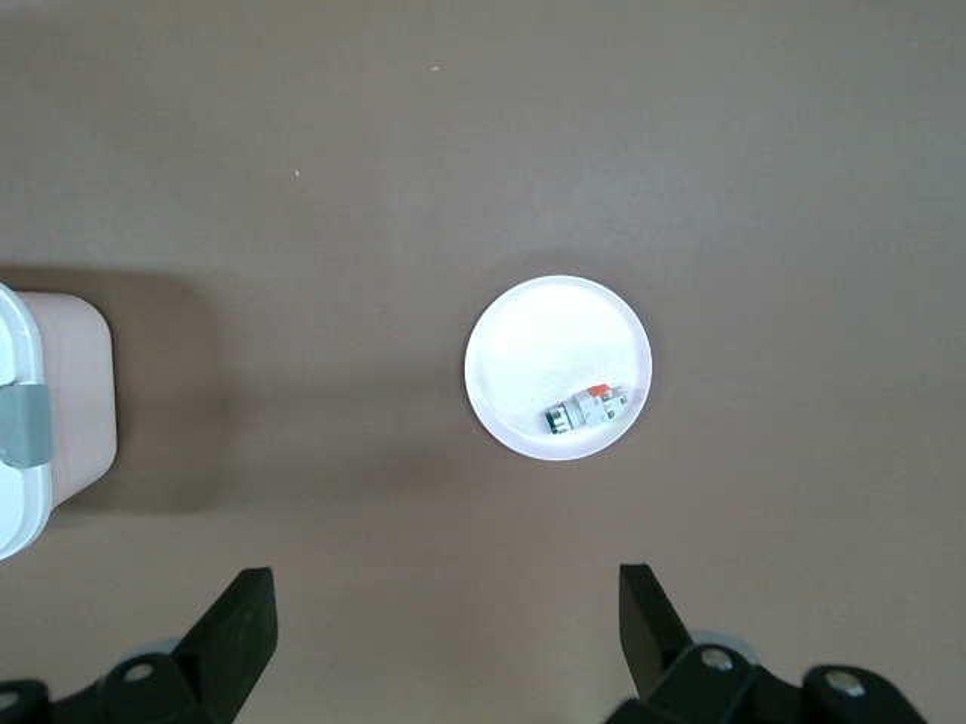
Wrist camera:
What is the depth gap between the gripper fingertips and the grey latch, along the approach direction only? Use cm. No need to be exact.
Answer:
29cm
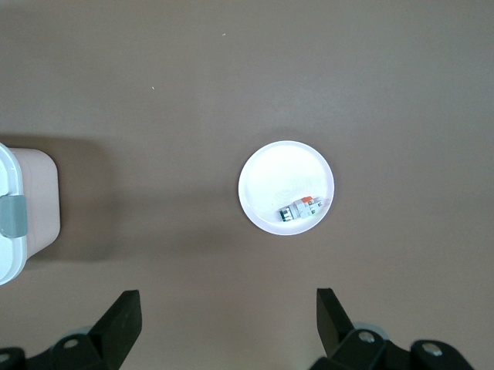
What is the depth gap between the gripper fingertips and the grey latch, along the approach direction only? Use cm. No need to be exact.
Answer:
29cm
